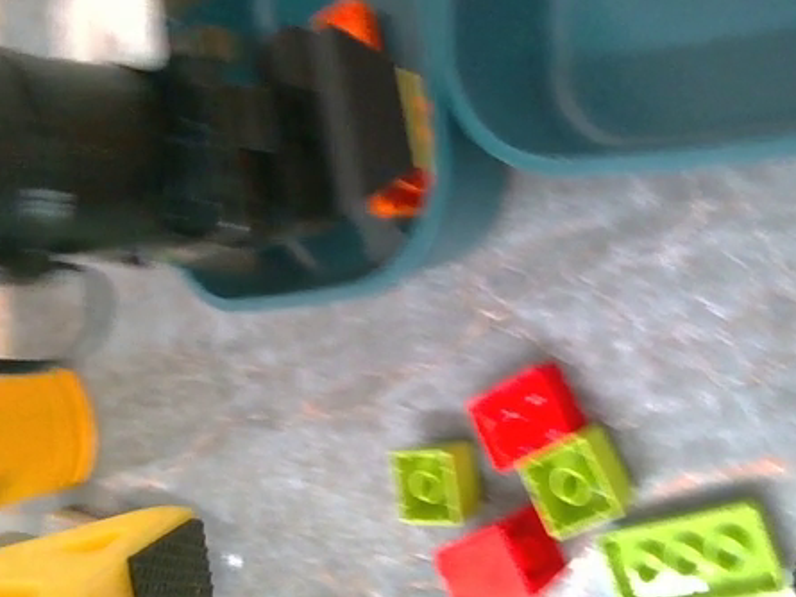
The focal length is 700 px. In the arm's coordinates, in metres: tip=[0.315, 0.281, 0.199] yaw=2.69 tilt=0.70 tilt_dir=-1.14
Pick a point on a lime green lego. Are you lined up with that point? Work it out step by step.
Lime green lego: pixel (712, 554)
Spot straight below the gripper: (782, 362)
Offset right in the image ≈ -0.021 m
Offset up in the image ≈ -0.070 m
Image right, in the arm's axes = (cos(yaw), sin(yaw)) = (cos(2.69), sin(2.69)) = (-0.900, 0.436)
Image up, in the arm's axes = (-sin(yaw), cos(yaw)) = (-0.436, -0.900)
Move = offset right × image right + offset up × image up = -0.021 × (-0.900, 0.436) + (-0.070) × (-0.436, -0.900) = (0.049, 0.054) m
Target = tip + move = (0.315, 0.281) + (0.049, 0.054) = (0.364, 0.335) m
Length of the move = √(0.049² + 0.054²) = 0.073 m
Lined up (within 0.02 m)? 0.073 ≥ 0.02, so no
